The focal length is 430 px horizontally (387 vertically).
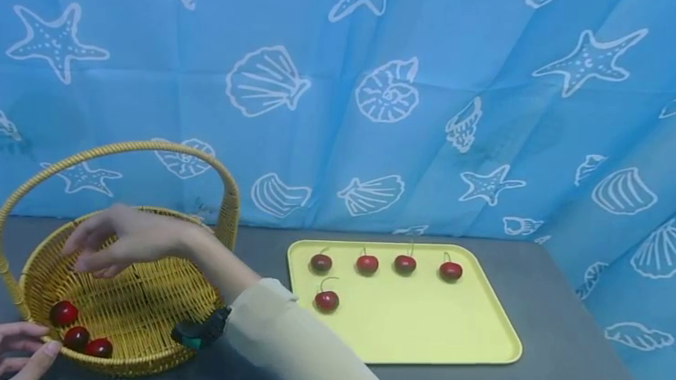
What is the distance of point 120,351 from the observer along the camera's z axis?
46.9cm

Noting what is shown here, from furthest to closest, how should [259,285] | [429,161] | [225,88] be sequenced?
[429,161] > [225,88] > [259,285]

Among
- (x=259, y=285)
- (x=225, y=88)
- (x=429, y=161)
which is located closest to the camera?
(x=259, y=285)

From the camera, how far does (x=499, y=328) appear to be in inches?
24.99

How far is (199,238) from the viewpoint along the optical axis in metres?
0.404

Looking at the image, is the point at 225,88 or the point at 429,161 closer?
the point at 225,88

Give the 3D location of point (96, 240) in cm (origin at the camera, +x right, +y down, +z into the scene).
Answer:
(-27.9, 6.3, 46.0)

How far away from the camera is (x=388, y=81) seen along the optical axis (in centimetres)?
55.2

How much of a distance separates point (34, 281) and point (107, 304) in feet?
0.319

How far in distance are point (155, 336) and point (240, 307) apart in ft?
0.663

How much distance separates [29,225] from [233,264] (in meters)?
0.469

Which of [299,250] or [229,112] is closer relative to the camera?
[229,112]

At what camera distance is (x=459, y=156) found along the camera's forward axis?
660mm

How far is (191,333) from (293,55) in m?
0.352

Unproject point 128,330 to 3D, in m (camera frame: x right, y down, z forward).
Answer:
(-0.262, 0.197, 0.496)

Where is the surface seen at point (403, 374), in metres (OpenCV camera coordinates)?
(0.084, 0.264, 0.565)

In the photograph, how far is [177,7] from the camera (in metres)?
0.438

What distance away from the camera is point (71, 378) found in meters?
0.439

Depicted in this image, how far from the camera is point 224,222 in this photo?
523mm

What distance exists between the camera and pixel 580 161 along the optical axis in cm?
69.7

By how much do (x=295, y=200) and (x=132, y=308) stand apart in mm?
288

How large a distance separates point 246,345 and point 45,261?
31.8 centimetres
